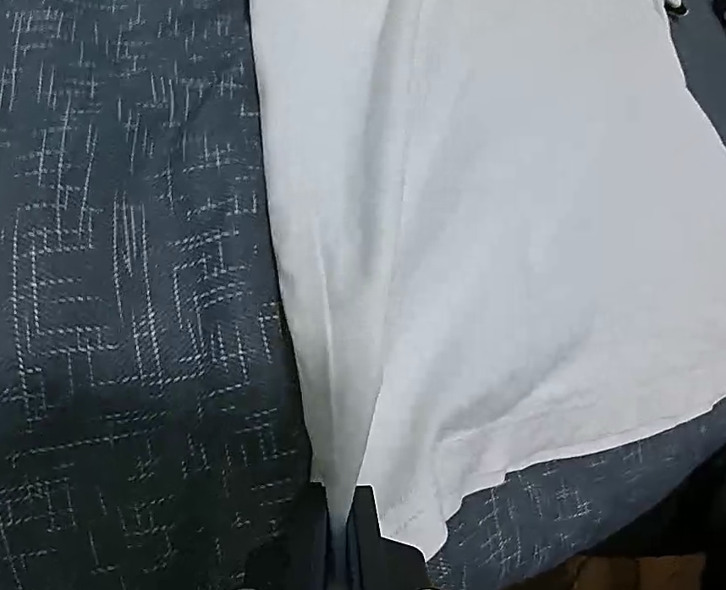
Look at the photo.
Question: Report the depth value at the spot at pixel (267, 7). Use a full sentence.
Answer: From the viewpoint of this photo, the spot at pixel (267, 7) is 18.3 centimeters away.

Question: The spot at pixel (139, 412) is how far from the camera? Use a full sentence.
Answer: The estimated depth of the spot at pixel (139, 412) from the camera is 12.7 centimeters.

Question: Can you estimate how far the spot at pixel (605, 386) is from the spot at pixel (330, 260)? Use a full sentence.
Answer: distance from the spot at pixel (330, 260) to the spot at pixel (605, 386) is roughly 14.0 centimeters

